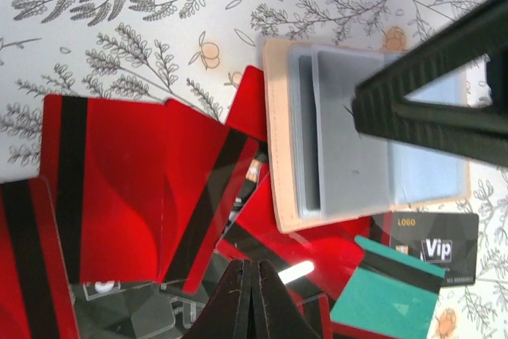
Question: First claim: the red VIP card at [103, 135] is closer to the camera than the black card at [435, 236]. Second claim: the black card at [435, 236] is closer to the camera than the red VIP card at [103, 135]. Which should be rejected, the first claim or the second claim?
Answer: The second claim.

Question: If motion from the red VIP card at [103, 135]'s position to the black card at [435, 236]'s position continued one more equal step, would it end up to the right or left of the black card at [435, 236]?
Answer: Right.

Question: Sliding the camera sideways to centre the red VIP card at [103, 135], which way should it move, right or left?
Answer: Left.

Question: Seen through the front of a slide of this image, which side holds the black card at [435, 236], left or right?
Answer: Right.

Question: Is it true that the black card at [435, 236] is closer to the camera than the red VIP card at [103, 135]?
Answer: No.

Question: Suppose a haze effect is added that grows stronger toward the top of the picture; which of the black card at [435, 236] or the red VIP card at [103, 135] looks hazier?
Answer: The red VIP card.

